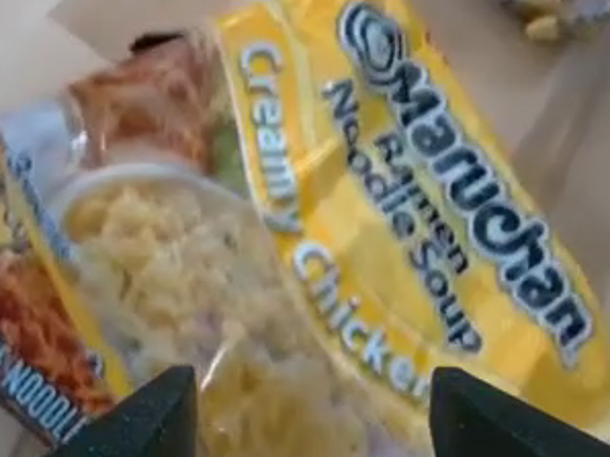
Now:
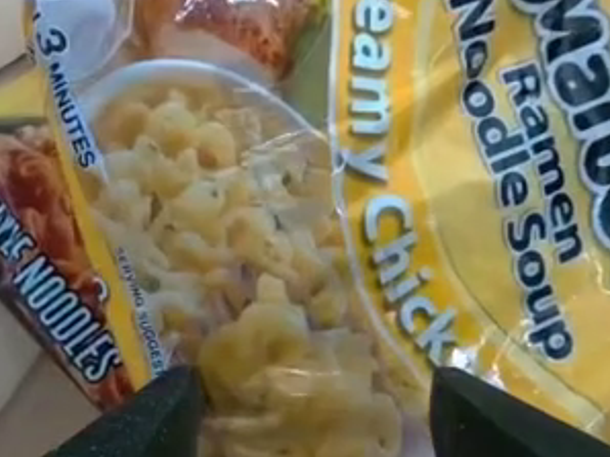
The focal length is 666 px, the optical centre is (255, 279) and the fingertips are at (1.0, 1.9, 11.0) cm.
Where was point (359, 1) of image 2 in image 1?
[254, 102]
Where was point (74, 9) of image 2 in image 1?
[35, 135]
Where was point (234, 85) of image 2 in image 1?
[172, 177]
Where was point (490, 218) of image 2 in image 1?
[393, 249]
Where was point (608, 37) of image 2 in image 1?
[445, 102]
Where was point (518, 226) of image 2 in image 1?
[417, 252]
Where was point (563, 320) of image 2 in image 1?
[470, 320]
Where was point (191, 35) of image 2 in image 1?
[131, 145]
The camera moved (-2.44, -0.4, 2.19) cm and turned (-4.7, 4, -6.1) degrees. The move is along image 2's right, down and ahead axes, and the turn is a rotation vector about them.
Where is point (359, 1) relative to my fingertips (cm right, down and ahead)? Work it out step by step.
In image 1: (254, 102)
Lens distortion: small
Corrected for the turn = (254, 102) rotated by (4.7, -4, 6.1) degrees = (229, 40)
Disparity in x = 229 − 359 = -130 px
Pixels from centre = 229 − 255 = -26 px
Depth = (focal length × move right − pixels from centre × move ahead) ÷ disparity = (666 × (-2.44) − (-26) × 2.19) ÷ (-130) = (-1625.04 − (-56.94)) ÷ (-130) = -1568.1 ÷ (-130) = 12.1 cm
Right of the camera = (x − centre x) × depth ÷ focal length = (359 − 255) × 12.1 ÷ 666 = 1.9 cm
Down from the camera = (y − centre y) × depth ÷ focal length = (1 − 279) × 12.1 ÷ 666 = -5.1 cm
From the fingertips = (right, down, depth) − fingertips = (1.9, -5.1, 12.1) − (1.0, 1.9, 11.0) = (0.9, -7.0, 1.1) cm
If I closed now, would that point be between the fingertips? no
